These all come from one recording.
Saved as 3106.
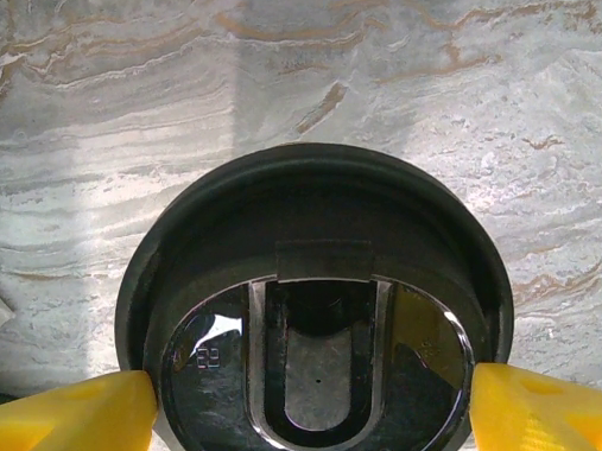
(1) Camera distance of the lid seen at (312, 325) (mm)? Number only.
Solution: 89
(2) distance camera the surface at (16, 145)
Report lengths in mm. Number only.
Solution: 176
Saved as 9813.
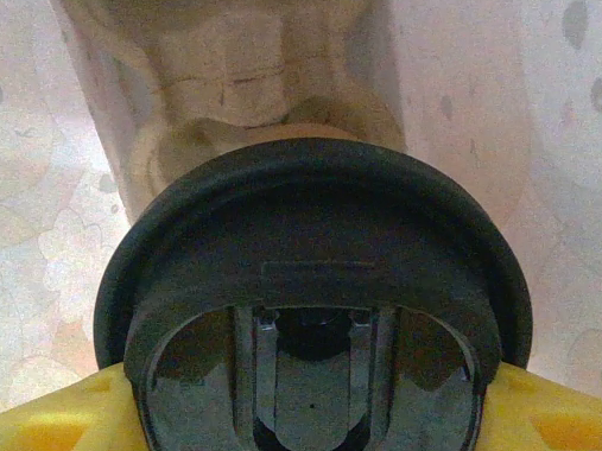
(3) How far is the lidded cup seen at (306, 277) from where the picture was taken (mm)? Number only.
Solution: 67
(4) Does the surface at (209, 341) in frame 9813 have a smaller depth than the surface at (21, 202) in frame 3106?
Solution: yes
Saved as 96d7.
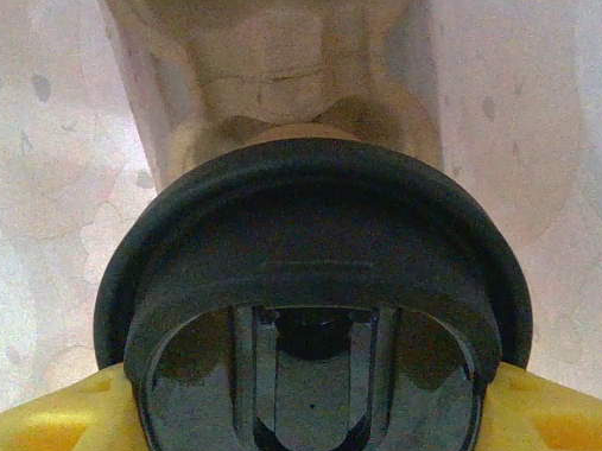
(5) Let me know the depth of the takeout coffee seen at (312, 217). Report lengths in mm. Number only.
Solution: 76
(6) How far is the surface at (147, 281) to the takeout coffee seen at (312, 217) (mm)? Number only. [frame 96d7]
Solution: 31
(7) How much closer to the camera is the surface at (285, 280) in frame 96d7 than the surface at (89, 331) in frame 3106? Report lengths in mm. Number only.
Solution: 139
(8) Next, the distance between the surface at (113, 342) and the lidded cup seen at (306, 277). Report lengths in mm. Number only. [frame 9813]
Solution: 47
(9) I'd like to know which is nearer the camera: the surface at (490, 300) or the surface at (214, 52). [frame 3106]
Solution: surface at (490, 300)
